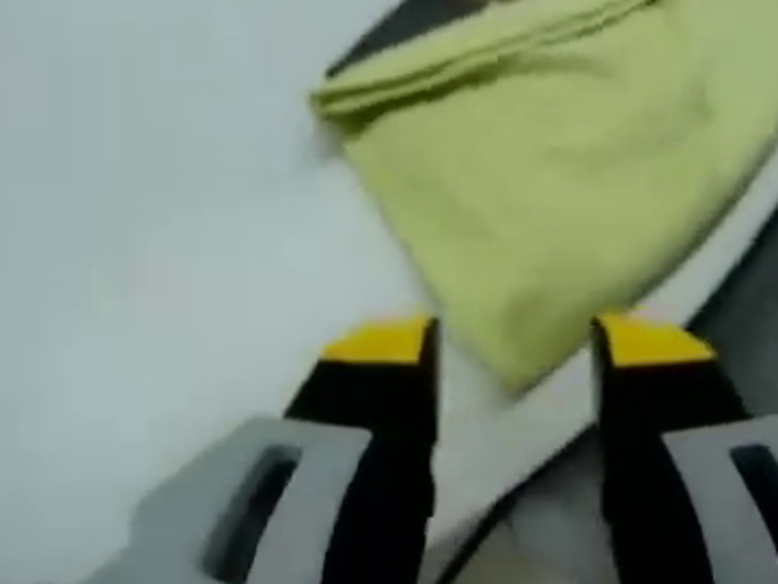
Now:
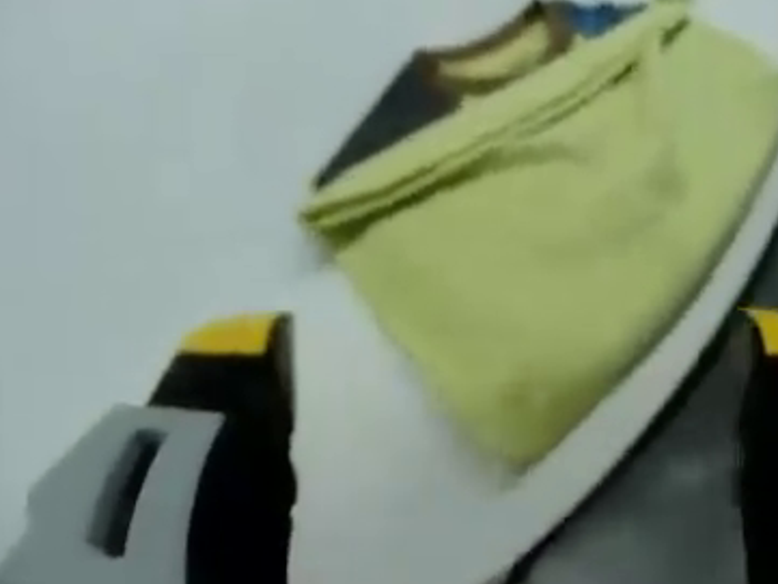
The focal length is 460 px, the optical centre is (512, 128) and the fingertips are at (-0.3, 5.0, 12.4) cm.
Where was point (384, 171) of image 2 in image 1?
[400, 63]
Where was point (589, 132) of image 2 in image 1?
[613, 49]
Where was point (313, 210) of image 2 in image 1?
[325, 94]
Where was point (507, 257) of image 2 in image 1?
[520, 161]
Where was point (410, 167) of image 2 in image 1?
[427, 61]
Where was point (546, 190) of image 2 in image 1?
[564, 100]
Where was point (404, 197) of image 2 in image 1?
[418, 90]
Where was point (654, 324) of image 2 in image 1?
[673, 247]
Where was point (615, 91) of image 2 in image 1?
[645, 14]
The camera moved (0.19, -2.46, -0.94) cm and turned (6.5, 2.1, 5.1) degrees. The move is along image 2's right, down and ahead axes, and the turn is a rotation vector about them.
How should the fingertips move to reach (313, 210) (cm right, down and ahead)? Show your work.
Same point in image 1: (325, 94)
Lens distortion: too large to triangulate
Estimated depth ≈ 20.8 cm
Right of the camera ≈ -9.7 cm
Down from the camera ≈ 4.0 cm
From the fingertips = (right, down, depth) − fingertips = (-9.7, 4.0, 20.8) − (-0.3, 5.0, 12.4) = (-9.4, -1.0, 8.4) cm
Between the fingers? no
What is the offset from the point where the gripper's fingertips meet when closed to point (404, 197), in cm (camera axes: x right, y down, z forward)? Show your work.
Same point in image 1: (418, 90)
Lens distortion: small
Corrected for the turn = (418, 90) rotated by (-6.5, -2.1, -5.1) degrees = (400, 151)
Shift in y = 151 − 197 = -46 px
Pixels from centre = 151 − 128 = 23 px
Depth = (focal length × move down − pixels from centre × move ahead) / shift = (460 × (-2.46) − 23 × (-0.94)) / (-46) = (-1131.6 − (-21.62)) / (-46) = -1109.98 / (-46) = 24.1 cm
Right of the camera ≈ -5.8 cm
Down from the camera ≈ 3.7 cm
From the fingertips = (right, down, depth) − fingertips = (-5.8, 3.7, 24.1) − (-0.3, 5.0, 12.4) = (-5.5, -1.3, 11.7) cm
Between the fingers? no
